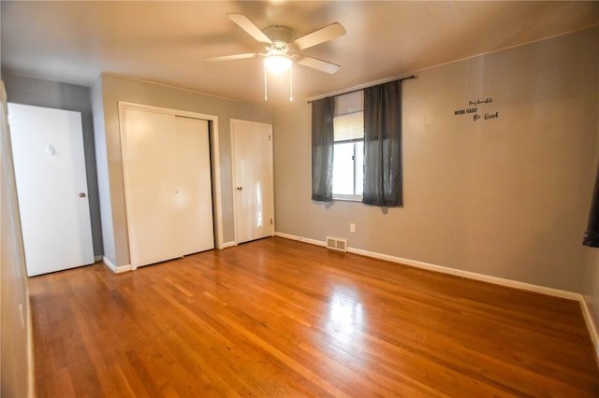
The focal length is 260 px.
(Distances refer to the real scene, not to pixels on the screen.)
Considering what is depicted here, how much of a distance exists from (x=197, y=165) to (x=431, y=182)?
3.28 metres

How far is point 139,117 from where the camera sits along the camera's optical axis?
11.0ft

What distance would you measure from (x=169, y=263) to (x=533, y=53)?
15.4ft

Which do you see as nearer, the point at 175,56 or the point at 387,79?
the point at 175,56

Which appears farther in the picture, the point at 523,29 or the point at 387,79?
the point at 387,79

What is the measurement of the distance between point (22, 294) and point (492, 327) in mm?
3596

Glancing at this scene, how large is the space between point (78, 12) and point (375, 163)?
10.6 feet

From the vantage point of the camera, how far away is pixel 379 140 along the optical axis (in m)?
3.43

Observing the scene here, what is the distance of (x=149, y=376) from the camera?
1613 millimetres

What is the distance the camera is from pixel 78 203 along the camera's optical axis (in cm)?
346

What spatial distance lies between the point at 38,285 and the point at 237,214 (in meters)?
2.52

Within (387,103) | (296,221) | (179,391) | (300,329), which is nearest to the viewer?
(179,391)

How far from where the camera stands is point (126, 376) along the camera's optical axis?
5.32 ft

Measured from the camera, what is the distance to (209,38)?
233 centimetres

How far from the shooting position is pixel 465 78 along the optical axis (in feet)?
9.29

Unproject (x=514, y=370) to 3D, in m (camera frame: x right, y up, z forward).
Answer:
(1.33, -1.06, 1.62)

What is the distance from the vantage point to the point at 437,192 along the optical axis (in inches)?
123

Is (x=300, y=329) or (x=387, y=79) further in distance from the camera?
(x=387, y=79)

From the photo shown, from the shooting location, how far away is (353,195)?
3.92 metres

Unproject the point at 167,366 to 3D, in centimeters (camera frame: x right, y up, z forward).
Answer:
(-86, -109, 170)

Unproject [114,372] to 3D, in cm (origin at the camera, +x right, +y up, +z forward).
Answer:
(-117, -110, 166)

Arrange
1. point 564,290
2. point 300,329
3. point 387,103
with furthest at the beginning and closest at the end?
point 387,103 > point 564,290 > point 300,329

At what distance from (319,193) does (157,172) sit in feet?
7.73
